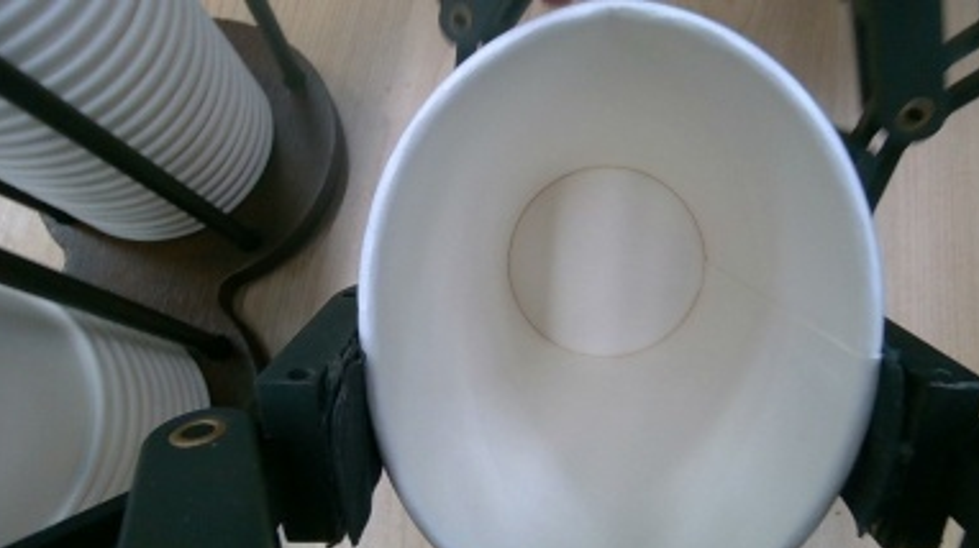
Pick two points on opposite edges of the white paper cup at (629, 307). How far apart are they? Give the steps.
True span ~ 6.7 cm
Edge pixels: (362, 307), (880, 307)
Span in the image = 880 - 362 = 518 px
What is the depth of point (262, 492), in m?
0.056
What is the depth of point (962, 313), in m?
0.199
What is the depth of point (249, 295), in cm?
19.5
